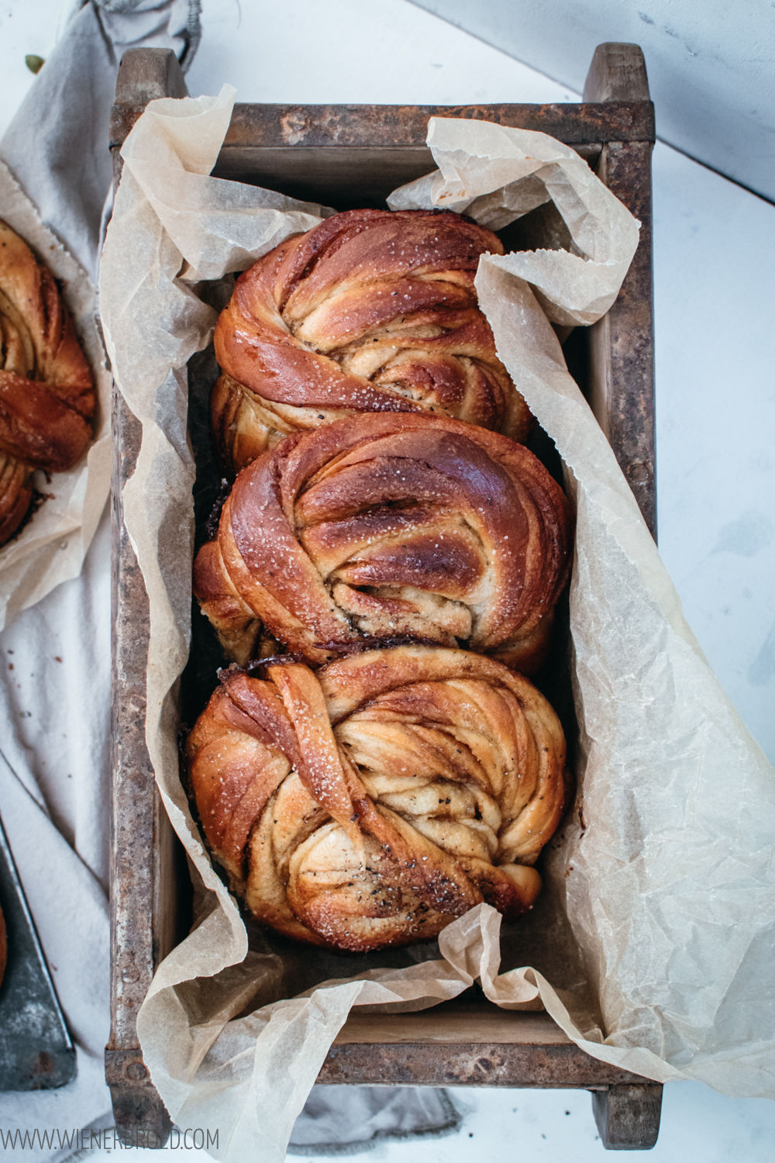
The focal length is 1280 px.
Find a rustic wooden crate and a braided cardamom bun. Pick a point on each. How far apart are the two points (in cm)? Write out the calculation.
Rustic wooden crate: at (626, 419), depth ≈ 37.5 cm
Braided cardamom bun: at (378, 792), depth ≈ 36.1 cm
Difference across the image ≈ 12.9 cm
Depth difference = 37.5 - 36.1 = 1.4 cm
Total distance = √(difference across the image² + depth difference²) = √(12.9² + 1.4²) = 13.0 cm
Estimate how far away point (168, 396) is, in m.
0.39
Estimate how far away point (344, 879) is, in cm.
36.1
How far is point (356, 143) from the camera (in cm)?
38.0
